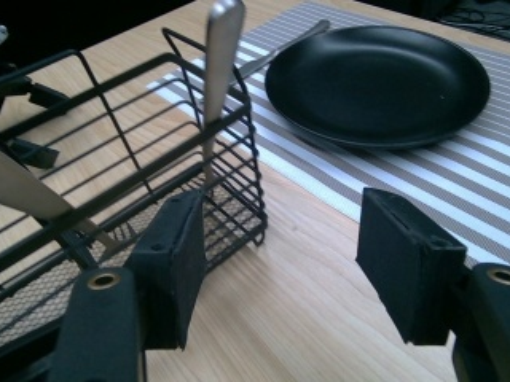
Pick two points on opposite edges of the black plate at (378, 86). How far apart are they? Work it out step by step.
True size ~ 20.5 cm
Edge pixels: (267, 79), (488, 94)
Apparent size = sqrt((488 - 267)**2 + (94 - 79)**2) = 222 px
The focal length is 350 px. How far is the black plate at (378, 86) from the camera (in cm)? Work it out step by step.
Depth = focal length * true size / apparent size = 350 * 20.5 / 222 = 32.3 cm
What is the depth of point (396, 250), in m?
0.080
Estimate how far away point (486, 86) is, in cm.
31.2
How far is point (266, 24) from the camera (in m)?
0.499
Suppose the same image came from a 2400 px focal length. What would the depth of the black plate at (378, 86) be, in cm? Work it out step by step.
Depth = focal length * true size / apparent size = 2400 * 20.5 / 222 = 221.6 cm
